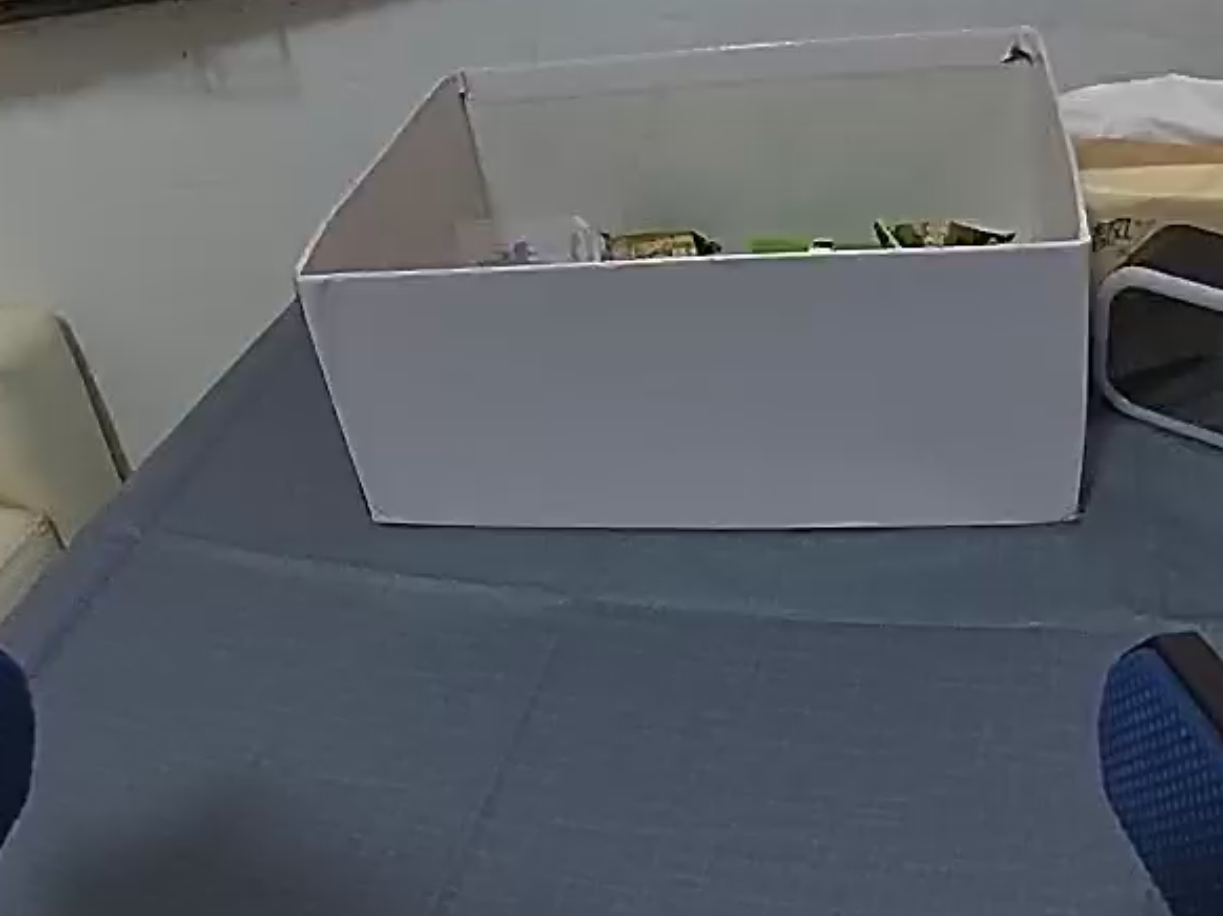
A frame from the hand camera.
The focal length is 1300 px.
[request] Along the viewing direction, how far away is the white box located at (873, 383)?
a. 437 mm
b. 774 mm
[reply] a.
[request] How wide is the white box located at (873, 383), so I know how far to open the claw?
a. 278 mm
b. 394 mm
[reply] a.
